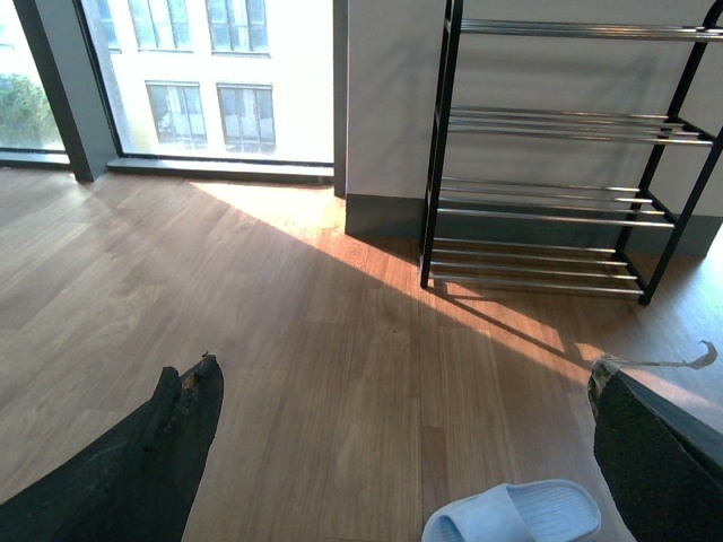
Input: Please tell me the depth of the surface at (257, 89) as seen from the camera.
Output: about 64.1 inches
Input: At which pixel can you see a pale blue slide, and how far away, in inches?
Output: (514, 514), 21.2 inches
